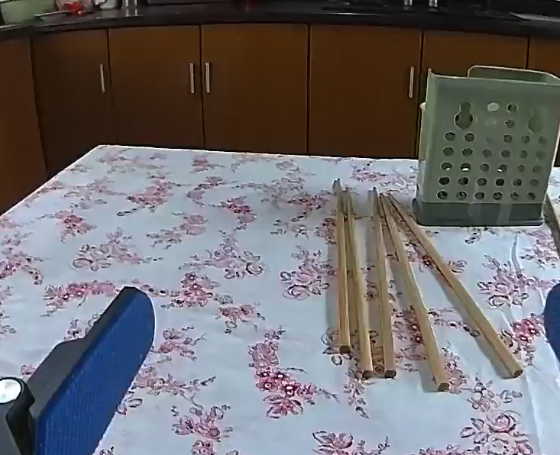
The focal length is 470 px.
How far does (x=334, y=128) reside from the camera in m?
1.616

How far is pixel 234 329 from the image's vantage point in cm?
31.2

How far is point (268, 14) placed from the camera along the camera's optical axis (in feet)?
4.809

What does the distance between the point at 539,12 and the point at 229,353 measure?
7.156 ft

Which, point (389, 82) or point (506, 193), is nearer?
point (506, 193)

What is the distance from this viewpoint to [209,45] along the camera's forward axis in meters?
1.540

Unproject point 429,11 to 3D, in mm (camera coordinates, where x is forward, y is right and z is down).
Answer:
(1450, 510, -743)

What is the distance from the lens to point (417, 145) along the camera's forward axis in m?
1.593

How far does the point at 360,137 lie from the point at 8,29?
1.440m

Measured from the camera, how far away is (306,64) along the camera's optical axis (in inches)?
59.97

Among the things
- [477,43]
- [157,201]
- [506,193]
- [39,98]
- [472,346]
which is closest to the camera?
[472,346]

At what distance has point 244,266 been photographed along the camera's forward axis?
38.1 cm

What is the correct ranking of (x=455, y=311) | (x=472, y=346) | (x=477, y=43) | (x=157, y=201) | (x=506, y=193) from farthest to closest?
(x=477, y=43) > (x=157, y=201) > (x=506, y=193) > (x=455, y=311) > (x=472, y=346)

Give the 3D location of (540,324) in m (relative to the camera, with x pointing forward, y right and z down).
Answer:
(0.294, 0.180, 0.075)

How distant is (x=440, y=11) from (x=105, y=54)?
49.27 inches

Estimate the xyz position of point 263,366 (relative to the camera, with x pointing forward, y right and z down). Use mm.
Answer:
(282, -12, 86)

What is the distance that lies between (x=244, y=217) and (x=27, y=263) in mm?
212

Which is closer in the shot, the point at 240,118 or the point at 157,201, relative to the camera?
the point at 157,201

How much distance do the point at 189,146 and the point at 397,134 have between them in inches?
30.18

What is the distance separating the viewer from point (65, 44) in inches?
63.88

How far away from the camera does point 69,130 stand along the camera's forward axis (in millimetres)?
1799

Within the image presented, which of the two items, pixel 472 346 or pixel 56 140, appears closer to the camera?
pixel 472 346

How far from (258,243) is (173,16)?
138.7 centimetres
